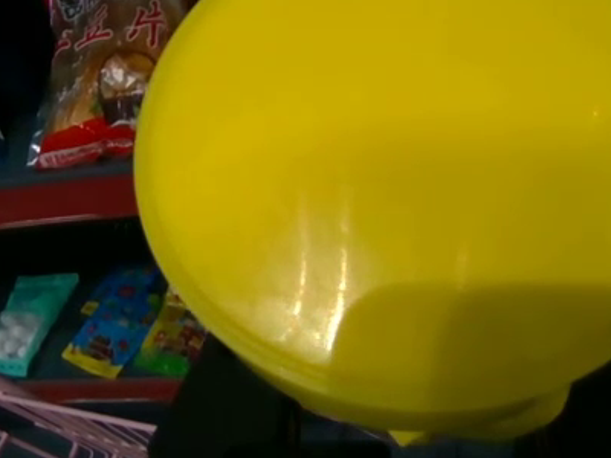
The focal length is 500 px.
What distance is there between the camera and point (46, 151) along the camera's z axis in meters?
0.540

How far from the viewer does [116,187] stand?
0.503 m

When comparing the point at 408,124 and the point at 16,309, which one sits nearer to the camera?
the point at 408,124

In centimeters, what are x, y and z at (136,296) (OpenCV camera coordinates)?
(-29.6, 12.2, 92.6)

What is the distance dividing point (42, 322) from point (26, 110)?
45.1 cm

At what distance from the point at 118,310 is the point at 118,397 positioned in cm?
15.1

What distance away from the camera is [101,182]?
1.660 feet

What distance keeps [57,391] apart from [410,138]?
96.9 centimetres

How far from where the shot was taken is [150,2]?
0.518 meters

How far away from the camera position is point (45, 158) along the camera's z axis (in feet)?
1.778

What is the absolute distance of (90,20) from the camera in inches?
21.03

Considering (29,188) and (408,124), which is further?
(29,188)

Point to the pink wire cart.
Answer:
(12, 426)

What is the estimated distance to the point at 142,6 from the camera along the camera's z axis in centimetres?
51.8

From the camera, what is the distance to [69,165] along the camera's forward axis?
534 millimetres

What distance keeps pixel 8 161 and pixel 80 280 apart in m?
0.472

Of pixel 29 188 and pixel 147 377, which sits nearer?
pixel 29 188

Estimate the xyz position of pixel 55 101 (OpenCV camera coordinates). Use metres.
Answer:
(-0.252, -0.130, 0.537)
